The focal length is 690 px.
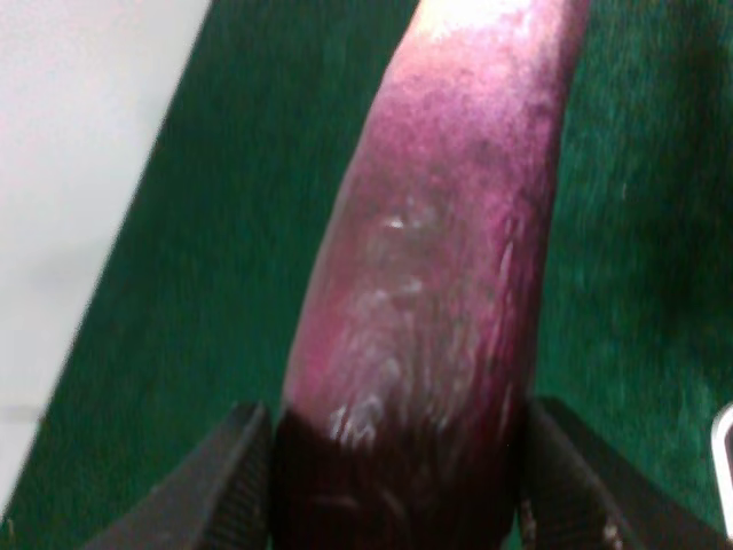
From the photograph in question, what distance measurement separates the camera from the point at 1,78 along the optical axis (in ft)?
1.333

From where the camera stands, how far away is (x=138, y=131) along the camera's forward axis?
436mm

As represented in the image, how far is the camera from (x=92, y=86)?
429 millimetres

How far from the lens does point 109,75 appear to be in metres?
0.433

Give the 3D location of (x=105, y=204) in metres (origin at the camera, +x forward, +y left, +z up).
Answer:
(0.428, 0.163, 0.045)

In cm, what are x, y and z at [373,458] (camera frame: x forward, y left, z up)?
(9.5, 0.0, -2.5)

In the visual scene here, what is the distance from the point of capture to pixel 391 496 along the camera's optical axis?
95 millimetres

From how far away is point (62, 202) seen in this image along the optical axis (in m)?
0.422

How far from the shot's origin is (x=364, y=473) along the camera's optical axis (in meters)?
0.095

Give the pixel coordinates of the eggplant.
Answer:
[441, 298]

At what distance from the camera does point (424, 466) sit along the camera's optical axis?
9.6 cm
